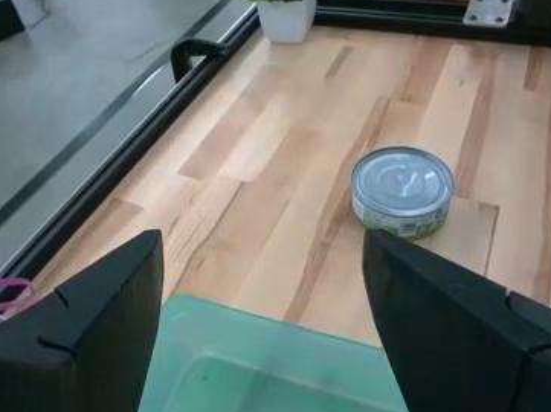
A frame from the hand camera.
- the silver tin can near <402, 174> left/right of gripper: Right
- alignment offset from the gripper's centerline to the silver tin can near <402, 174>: Right: 14.7 centimetres and down: 10.3 centimetres
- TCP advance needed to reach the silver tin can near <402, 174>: 30.6 centimetres
